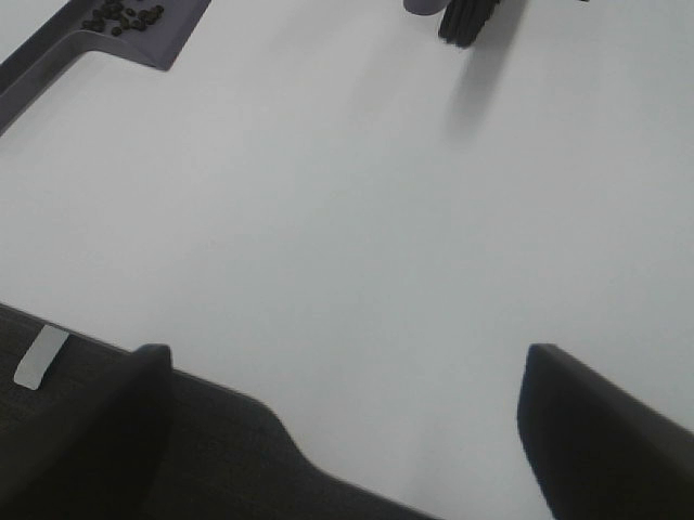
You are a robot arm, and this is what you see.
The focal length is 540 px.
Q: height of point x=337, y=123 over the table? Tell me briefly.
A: It's 0in up.
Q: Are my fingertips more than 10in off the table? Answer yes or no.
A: No
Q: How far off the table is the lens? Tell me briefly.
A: It's 13in up.
